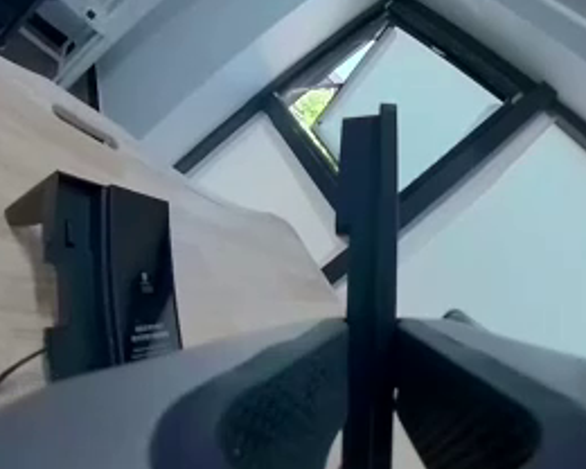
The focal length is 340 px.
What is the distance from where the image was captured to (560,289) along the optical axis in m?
0.921

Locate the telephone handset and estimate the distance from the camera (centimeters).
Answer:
(366,235), 11.0 centimeters

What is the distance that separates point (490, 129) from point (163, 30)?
1.741 m

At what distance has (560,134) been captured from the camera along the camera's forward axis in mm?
964

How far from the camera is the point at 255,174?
152.8 cm

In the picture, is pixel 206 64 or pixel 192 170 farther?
pixel 192 170

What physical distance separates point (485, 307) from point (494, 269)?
0.133m

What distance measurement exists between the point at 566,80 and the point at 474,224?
1.999 ft

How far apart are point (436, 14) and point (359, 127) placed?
1578 millimetres

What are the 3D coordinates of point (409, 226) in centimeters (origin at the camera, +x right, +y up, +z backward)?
(39.2, 1.8, -112.2)

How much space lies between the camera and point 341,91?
5.394 ft

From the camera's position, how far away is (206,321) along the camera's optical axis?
0.440 m

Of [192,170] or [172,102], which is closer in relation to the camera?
[172,102]

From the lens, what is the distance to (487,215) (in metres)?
1.068

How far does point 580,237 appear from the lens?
902 millimetres

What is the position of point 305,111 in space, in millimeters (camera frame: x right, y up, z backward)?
(52, 646, -1729)

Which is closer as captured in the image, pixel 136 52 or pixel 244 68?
pixel 244 68

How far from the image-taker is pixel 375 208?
110mm
